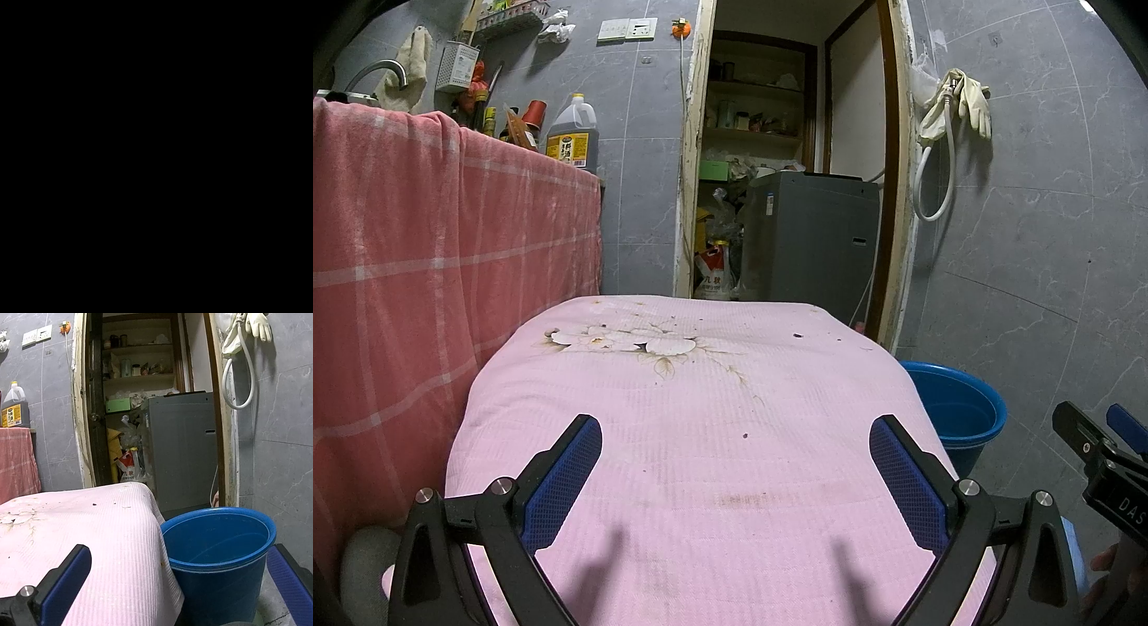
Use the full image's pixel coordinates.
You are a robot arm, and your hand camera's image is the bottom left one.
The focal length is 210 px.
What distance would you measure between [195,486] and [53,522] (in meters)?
1.16

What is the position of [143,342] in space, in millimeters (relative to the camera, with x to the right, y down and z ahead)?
(-185, -1454, 2022)

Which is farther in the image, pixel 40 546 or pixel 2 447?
pixel 2 447

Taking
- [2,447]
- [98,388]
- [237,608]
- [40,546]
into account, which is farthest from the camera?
[98,388]

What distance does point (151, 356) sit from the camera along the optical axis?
206.7 centimetres

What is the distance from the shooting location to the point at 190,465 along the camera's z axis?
1354mm

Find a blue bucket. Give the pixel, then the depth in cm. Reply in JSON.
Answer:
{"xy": [217, 553], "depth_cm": 52.7}

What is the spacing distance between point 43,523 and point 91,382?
1.59 metres

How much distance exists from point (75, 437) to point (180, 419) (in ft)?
2.26

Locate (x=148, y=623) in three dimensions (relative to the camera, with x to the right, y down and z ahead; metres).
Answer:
(-0.012, 0.150, 0.161)

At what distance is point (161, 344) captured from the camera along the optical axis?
1.99 metres

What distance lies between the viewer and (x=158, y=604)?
20.1cm

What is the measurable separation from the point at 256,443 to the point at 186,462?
51.7cm

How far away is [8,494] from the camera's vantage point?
577 millimetres

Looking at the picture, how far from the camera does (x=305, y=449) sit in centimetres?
59.6

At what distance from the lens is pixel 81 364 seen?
2.774ft

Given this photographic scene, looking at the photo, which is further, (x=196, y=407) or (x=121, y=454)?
(x=121, y=454)

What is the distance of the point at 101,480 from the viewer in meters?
1.74
